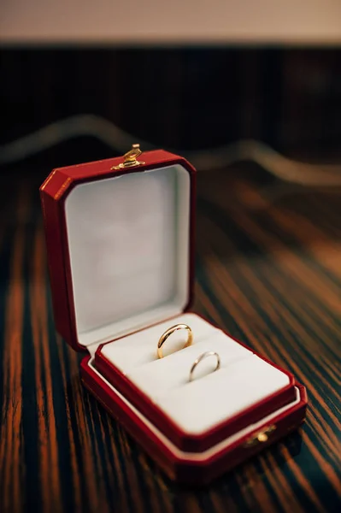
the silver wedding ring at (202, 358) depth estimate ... 397 mm.
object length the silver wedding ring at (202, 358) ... 17 mm.
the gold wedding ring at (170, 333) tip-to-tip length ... 19 mm.
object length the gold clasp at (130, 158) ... 18 mm.
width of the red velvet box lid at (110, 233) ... 87 mm.
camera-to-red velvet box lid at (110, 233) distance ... 444 mm.
